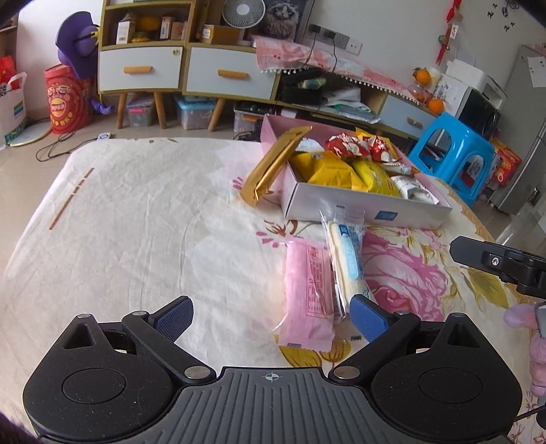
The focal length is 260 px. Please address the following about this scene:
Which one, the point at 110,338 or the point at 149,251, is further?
the point at 149,251

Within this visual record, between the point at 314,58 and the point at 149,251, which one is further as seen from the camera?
the point at 314,58

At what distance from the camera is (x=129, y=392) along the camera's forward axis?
0.046m

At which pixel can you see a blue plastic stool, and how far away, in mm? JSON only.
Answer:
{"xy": [450, 153], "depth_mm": 925}

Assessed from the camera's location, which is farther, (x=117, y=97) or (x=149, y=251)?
(x=117, y=97)

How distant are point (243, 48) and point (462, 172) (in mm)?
1605

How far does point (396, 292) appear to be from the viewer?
22.9 cm

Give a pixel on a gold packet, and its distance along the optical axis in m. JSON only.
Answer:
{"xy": [273, 167], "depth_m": 0.251}

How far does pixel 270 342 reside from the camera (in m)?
0.175

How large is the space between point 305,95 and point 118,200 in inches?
38.97

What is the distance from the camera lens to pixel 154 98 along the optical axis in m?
0.922

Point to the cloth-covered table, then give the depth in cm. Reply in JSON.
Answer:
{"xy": [136, 222], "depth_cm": 22.2}

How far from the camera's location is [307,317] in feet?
0.557

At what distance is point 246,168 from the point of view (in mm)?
325

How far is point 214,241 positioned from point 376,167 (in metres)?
0.220

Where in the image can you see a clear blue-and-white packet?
[346, 252]

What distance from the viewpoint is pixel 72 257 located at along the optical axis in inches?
6.91

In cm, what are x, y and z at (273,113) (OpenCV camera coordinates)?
(0.2, -55.0, 105.3)

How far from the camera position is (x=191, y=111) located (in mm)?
993

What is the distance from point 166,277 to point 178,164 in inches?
6.64

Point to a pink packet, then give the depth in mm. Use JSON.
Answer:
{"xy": [309, 290], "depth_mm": 184}

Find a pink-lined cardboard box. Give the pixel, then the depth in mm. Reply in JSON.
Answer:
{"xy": [361, 208], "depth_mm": 270}

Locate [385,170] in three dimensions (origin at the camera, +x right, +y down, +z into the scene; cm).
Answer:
(15.8, -9.2, 32.6)
